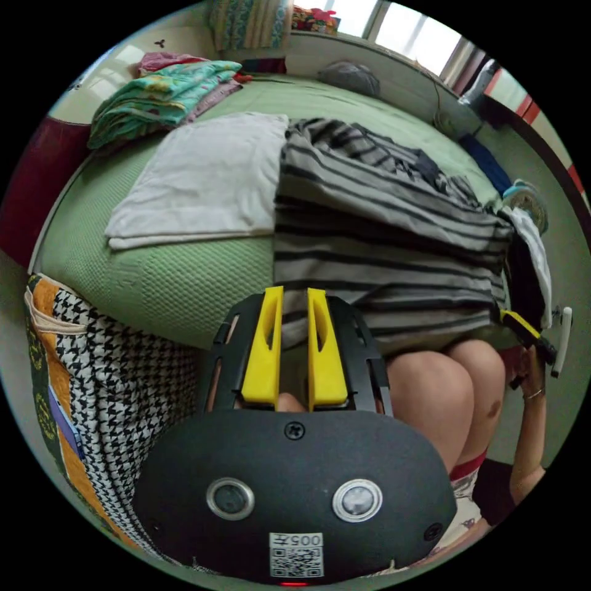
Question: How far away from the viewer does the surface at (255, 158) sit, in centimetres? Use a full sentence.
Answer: Relative to the camera, the surface at (255, 158) sits at a depth of 23.5 cm.

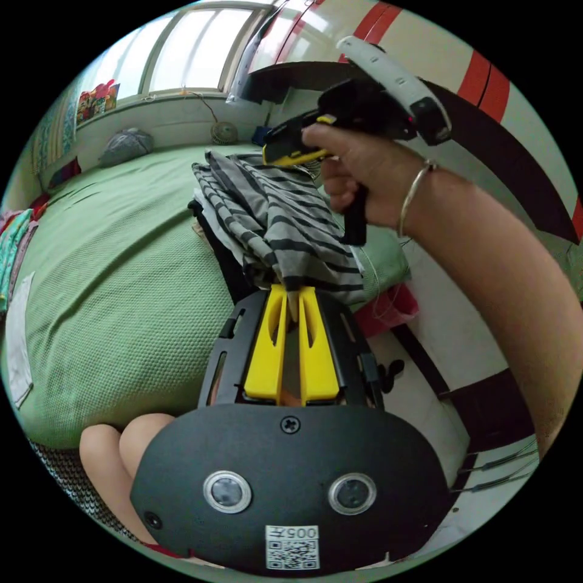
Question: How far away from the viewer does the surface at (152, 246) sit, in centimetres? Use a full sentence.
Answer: Relative to the camera, the surface at (152, 246) sits at a depth of 35.7 cm.

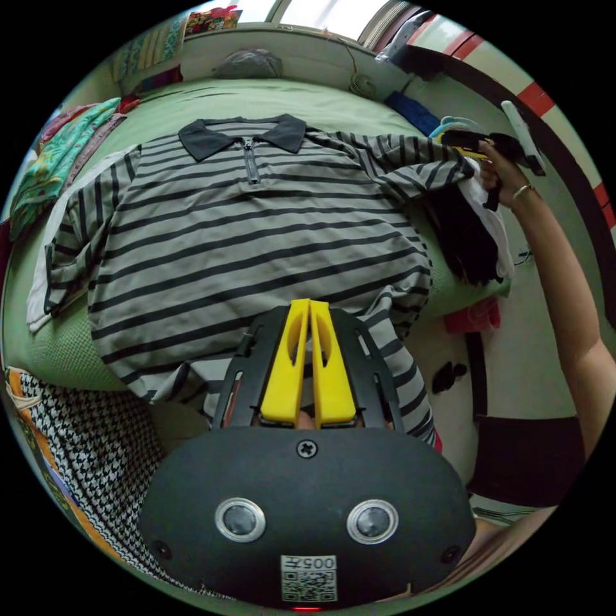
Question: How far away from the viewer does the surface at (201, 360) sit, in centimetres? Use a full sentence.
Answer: Relative to the camera, the surface at (201, 360) sits at a depth of 19.2 cm.

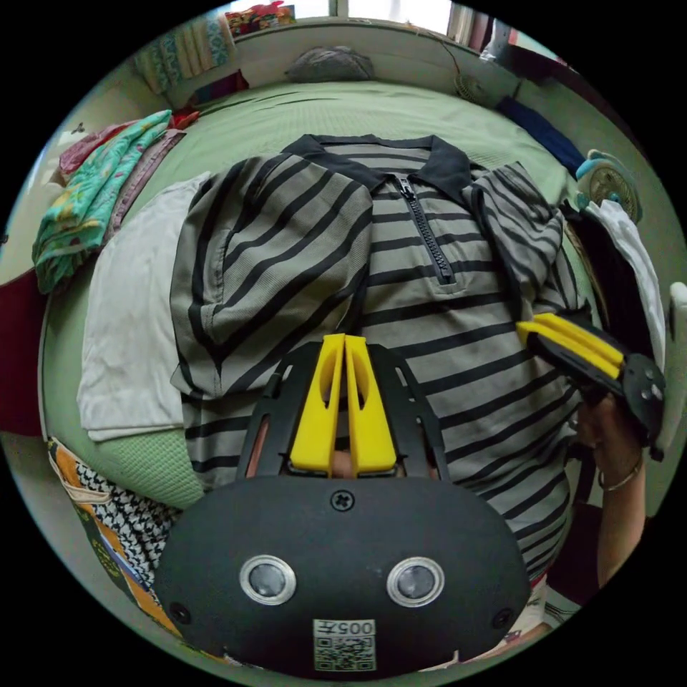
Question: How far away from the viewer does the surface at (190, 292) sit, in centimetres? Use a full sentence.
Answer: Relative to the camera, the surface at (190, 292) sits at a depth of 15.2 cm.

